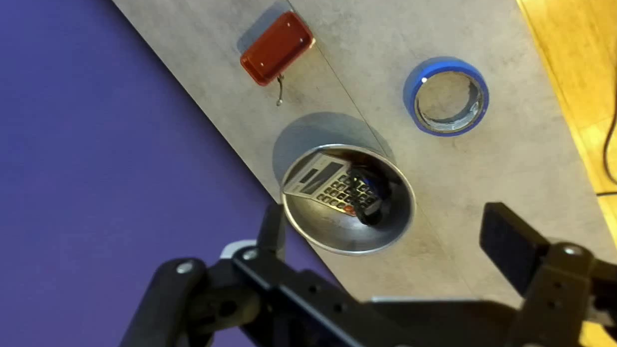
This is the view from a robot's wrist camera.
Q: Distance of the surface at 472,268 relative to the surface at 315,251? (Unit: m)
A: Roughly 0.280 metres.
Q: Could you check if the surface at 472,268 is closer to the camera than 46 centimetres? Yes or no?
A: no
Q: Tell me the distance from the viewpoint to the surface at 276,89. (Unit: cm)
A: I'd say 54.2 centimetres.
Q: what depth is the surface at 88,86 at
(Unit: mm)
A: It's about 483 millimetres away.
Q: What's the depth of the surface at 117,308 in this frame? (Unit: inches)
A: 17.5 inches.
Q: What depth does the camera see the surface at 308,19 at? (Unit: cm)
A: It's about 47.5 centimetres away.
